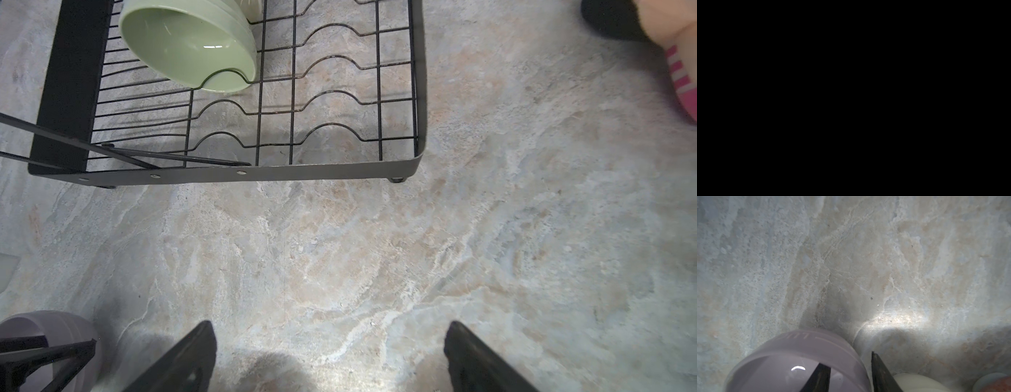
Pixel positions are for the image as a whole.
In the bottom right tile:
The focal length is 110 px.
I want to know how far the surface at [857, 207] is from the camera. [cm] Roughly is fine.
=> 10 cm
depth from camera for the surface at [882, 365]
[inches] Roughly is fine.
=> 3 in
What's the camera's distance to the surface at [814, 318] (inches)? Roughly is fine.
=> 5 in
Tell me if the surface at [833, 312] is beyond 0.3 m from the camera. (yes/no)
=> no
